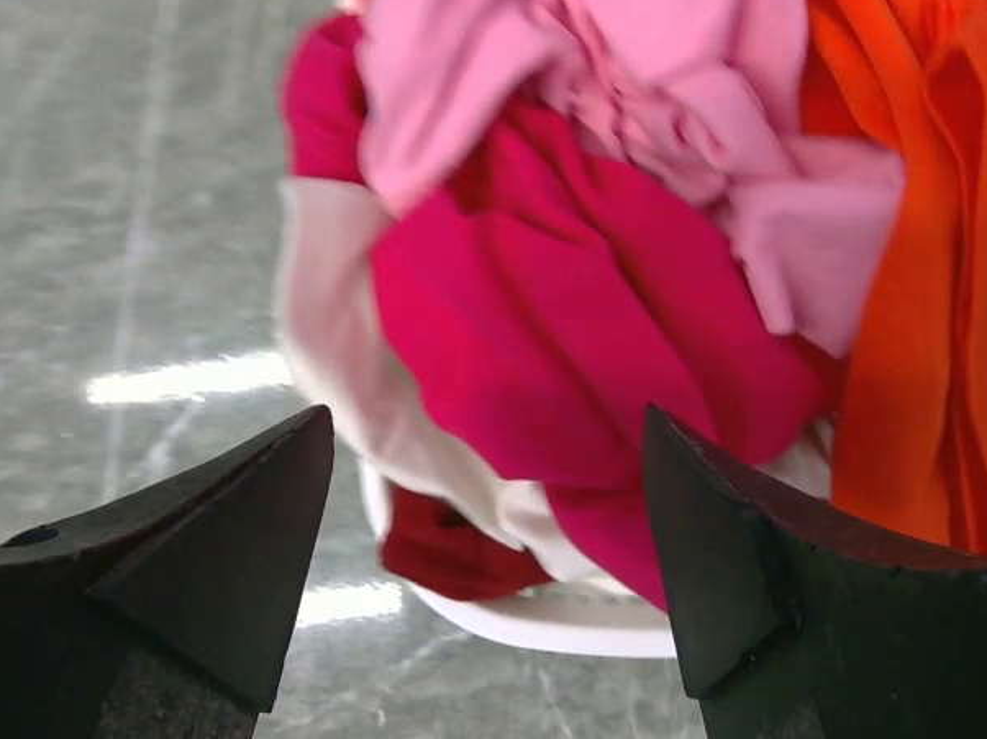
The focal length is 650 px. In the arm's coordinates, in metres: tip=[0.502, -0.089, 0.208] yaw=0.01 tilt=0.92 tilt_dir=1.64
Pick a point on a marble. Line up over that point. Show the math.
Marble: at (127, 133)
Spot straight below the gripper: (501, 410)
Gap right in the picture: about -0.224 m
Gap up in the picture: about 0.144 m
Picture right, in the arm's axes = (cos(yaw), sin(yaw)) = (cos(0.01), sin(0.01)) = (1.000, 0.010)
Picture up, in the arm's axes = (-sin(yaw), cos(yaw)) = (-0.010, 1.000)
Move = gap right * picture right + gap up * picture up = -0.224 * (1.000, 0.010) + 0.144 * (-0.010, 1.000) = (-0.225, 0.142) m
Goal = tip + move = (0.502, -0.089) + (-0.225, 0.142) = (0.277, 0.053) m
Length of the move = sqrt((-0.225)^2 + 0.142^2) = 0.266 m
Lined up to begin with (within 0.02 m)? 0.266 >= 0.02, so no
